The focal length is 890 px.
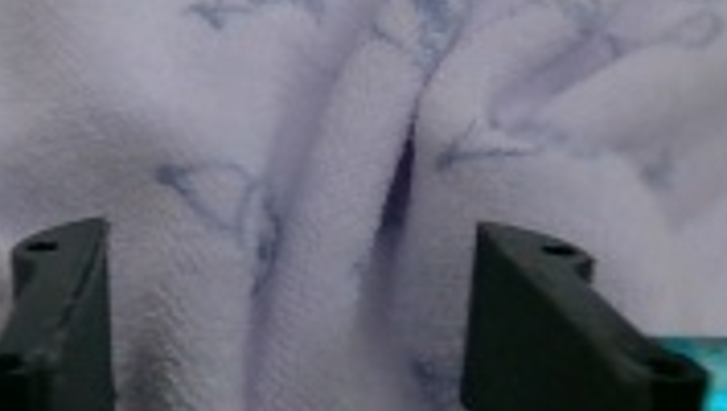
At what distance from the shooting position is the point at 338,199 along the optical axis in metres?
0.118

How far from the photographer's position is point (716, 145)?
0.580 ft

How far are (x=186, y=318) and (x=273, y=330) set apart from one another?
0.011 m

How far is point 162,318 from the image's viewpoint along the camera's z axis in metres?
0.095

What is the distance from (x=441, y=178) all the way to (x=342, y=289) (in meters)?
0.027

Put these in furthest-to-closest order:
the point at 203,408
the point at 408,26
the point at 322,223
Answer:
the point at 408,26
the point at 322,223
the point at 203,408

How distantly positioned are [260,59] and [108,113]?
0.113ft

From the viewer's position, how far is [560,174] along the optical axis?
0.442 feet

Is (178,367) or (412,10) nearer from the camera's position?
(178,367)

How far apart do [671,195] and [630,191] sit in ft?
0.061

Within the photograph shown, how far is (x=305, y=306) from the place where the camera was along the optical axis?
0.105m

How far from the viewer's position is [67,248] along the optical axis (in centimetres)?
8.4

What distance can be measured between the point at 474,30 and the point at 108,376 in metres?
0.099

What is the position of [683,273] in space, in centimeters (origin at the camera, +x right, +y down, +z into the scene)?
(4.8, 1.1, 14.7)

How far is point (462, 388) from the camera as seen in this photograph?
4.17 inches

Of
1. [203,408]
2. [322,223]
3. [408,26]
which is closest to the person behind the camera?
[203,408]

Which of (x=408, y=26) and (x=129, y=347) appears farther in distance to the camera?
(x=408, y=26)

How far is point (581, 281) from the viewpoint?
0.303ft

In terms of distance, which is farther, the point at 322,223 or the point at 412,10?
the point at 412,10

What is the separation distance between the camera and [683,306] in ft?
0.459

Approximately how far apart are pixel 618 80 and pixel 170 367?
0.341ft

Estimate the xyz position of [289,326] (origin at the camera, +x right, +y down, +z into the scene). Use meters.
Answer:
(-0.009, 0.014, 0.102)

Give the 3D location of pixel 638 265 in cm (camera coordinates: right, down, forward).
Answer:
(3.8, 0.9, 13.3)
